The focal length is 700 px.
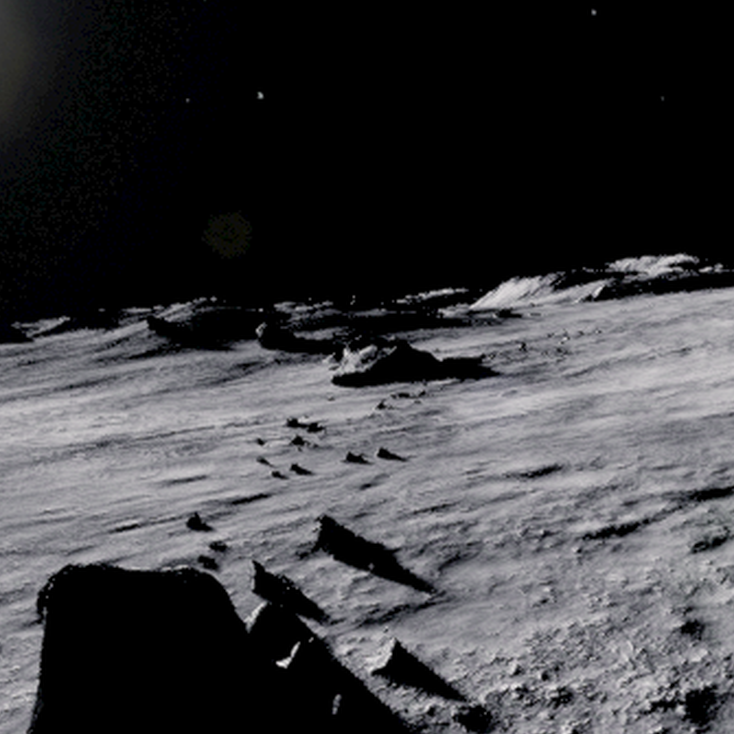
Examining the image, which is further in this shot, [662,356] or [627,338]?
[627,338]

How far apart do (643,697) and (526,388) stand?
862 inches

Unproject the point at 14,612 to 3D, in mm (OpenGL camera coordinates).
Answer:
(-4445, -3052, -8952)

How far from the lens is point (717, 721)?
5293mm

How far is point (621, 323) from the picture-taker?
5574 cm

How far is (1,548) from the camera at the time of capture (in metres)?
12.0

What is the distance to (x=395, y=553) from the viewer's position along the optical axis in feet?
31.8

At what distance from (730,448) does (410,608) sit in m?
8.55

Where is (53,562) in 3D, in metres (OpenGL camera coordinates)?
(-4.83, -2.96, -10.90)

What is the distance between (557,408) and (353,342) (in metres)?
22.9

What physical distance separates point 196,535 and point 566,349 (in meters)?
32.5

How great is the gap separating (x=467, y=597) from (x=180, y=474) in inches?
410

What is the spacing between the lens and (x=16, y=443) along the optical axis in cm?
2605

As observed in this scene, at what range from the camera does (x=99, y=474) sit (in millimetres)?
17987

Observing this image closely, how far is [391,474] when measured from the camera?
47.6 feet

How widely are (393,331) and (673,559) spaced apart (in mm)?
69872

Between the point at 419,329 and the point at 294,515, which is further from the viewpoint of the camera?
the point at 419,329

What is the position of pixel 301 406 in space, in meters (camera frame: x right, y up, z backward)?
(-2.88, -1.62, -30.30)

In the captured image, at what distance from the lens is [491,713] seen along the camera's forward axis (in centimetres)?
569

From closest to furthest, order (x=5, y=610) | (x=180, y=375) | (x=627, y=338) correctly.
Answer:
1. (x=5, y=610)
2. (x=627, y=338)
3. (x=180, y=375)

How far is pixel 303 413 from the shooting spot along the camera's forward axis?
27.0 meters

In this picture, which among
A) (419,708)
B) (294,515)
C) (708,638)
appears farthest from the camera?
(294,515)
